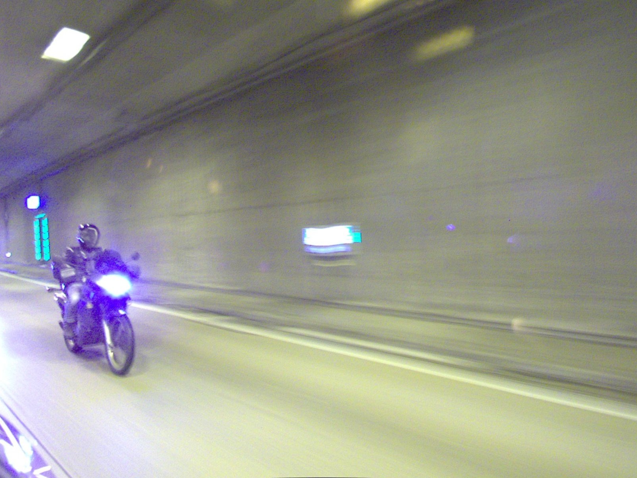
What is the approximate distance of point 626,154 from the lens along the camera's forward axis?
15.0 feet

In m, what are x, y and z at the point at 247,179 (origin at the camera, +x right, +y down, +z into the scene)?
(-1.65, -1.35, 9.30)

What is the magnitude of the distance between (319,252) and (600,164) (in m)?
4.77

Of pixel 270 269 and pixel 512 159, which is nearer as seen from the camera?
pixel 512 159

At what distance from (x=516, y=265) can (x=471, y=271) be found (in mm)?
632

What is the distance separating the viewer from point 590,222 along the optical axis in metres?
4.84

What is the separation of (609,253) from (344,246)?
4020 millimetres

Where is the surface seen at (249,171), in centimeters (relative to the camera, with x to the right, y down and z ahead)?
(-161, -153, 924)

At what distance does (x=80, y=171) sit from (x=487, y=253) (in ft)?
56.4

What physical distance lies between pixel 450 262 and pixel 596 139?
2406 mm

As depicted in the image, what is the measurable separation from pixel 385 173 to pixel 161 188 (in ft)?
25.8

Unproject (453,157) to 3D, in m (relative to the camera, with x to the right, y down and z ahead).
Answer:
(2.04, -1.20, 5.96)

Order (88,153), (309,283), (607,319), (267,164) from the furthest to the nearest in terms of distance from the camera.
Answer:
(88,153) > (267,164) > (309,283) > (607,319)

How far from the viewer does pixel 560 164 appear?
5.01m

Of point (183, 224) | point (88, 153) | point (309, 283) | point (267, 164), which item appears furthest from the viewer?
point (88, 153)

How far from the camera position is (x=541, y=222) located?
17.0 feet

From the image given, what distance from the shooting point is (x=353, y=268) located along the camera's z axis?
24.1 feet

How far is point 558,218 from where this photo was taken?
5.06m

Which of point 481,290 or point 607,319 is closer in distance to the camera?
point 607,319

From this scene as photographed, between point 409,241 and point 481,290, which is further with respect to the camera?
point 409,241

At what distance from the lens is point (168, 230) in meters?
11.9

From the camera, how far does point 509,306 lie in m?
5.53

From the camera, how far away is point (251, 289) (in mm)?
9368
